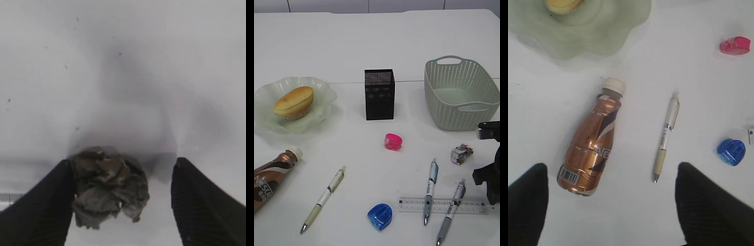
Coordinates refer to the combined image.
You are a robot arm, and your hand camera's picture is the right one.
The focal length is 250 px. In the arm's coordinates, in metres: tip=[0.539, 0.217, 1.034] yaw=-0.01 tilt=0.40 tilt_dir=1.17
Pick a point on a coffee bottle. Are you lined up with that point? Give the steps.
Coffee bottle: pixel (591, 141)
Where the gripper would land: (583, 139)
Error right in the image: about 0.009 m
Error up in the image: about -0.003 m
Image right, in the arm's axes = (cos(yaw), sin(yaw)) = (cos(-0.01), sin(-0.01)) = (1.000, -0.010)
Image up, in the arm's axes = (-sin(yaw), cos(yaw)) = (0.010, 1.000)
Move = error right * image right + error up * image up = 0.009 * (1.000, -0.010) + (-0.003) * (0.010, 1.000) = (0.009, -0.003) m
Target = tip + move = (0.539, 0.217) + (0.009, -0.003) = (0.548, 0.214) m
Length of the move = sqrt(0.009^2 + (-0.003)^2) = 0.009 m
Lined up (within 0.02 m)? 0.009 < 0.02, so yes
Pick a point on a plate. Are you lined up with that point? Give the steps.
Plate: pixel (597, 36)
Where the gripper would land: (583, 139)
Error right in the image: about 0.022 m
Error up in the image: about 0.151 m
Image right, in the arm's axes = (cos(yaw), sin(yaw)) = (cos(-0.01), sin(-0.01)) = (1.000, -0.010)
Image up, in the arm's axes = (-sin(yaw), cos(yaw)) = (0.010, 1.000)
Move = error right * image right + error up * image up = 0.022 * (1.000, -0.010) + 0.151 * (0.010, 1.000) = (0.024, 0.151) m
Target = tip + move = (0.539, 0.217) + (0.024, 0.151) = (0.563, 0.368) m
Length of the move = sqrt(0.024^2 + 0.151^2) = 0.153 m
Lined up (within 0.02 m)? 0.153 >= 0.02, so no
